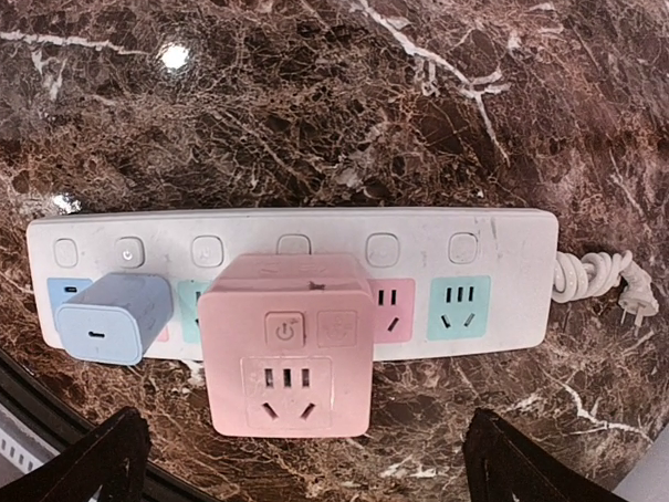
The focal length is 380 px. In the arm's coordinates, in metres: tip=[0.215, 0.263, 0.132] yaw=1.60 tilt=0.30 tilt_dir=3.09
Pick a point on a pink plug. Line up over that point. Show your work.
Pink plug: at (286, 320)
Where the gripper would land: (306, 380)
Gap right in the image ≈ -0.006 m
Gap up in the image ≈ 0.023 m
Image right, in the arm's axes = (cos(yaw), sin(yaw)) = (cos(1.60), sin(1.60)) = (-0.029, 1.000)
Image up, in the arm's axes = (-sin(yaw), cos(yaw)) = (-1.000, -0.029)
Move = gap right × image right + gap up × image up = -0.006 × (-0.029, 1.000) + 0.023 × (-1.000, -0.029) = (-0.023, -0.007) m
Goal = tip + move = (0.215, 0.263) + (-0.023, -0.007) = (0.192, 0.256) m
Length of the move = √((-0.023)² + (-0.007)²) = 0.024 m
Already lined up (within 0.02 m)? 0.024 ≥ 0.02, so no
